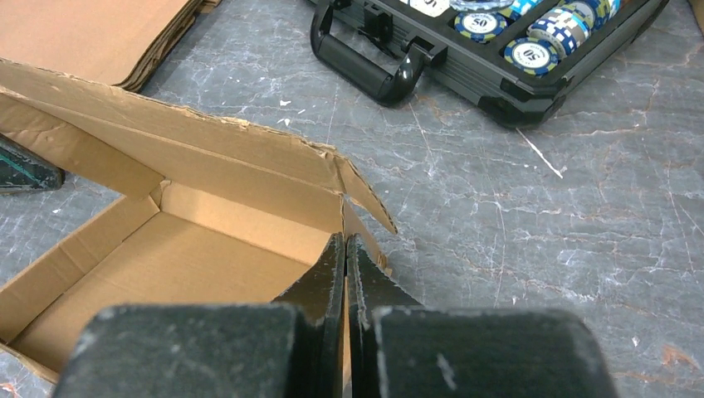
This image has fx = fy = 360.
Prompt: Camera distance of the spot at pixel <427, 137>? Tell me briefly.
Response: Somewhere near 31.4 cm.

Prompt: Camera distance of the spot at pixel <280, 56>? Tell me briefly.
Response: Somewhere near 38.7 cm.

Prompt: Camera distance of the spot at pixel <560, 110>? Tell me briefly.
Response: Somewhere near 31.4 cm.

